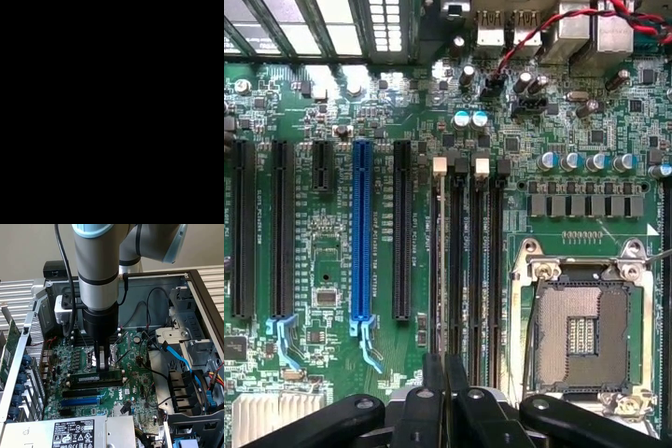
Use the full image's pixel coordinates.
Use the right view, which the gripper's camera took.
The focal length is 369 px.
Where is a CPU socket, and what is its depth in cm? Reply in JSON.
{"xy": [582, 328], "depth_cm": 19.3}
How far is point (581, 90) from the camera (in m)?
0.195
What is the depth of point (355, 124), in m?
0.193
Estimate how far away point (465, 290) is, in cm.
19.2
